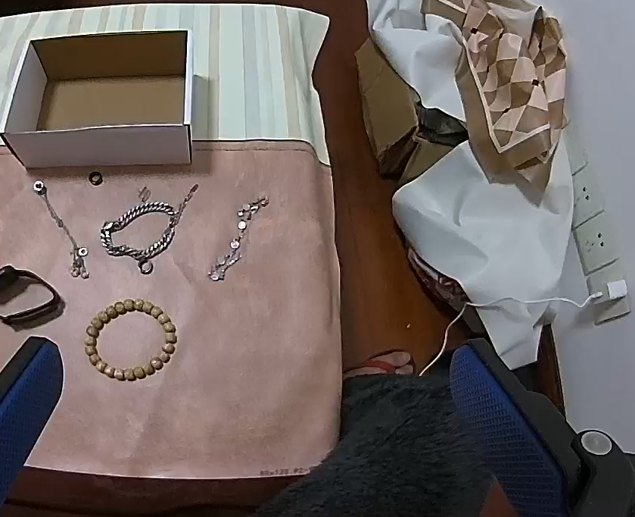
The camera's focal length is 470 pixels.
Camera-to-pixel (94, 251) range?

About 0.398 m.

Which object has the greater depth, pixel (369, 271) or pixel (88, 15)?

Pixel (369, 271).

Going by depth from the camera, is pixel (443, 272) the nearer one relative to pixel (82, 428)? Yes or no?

No.

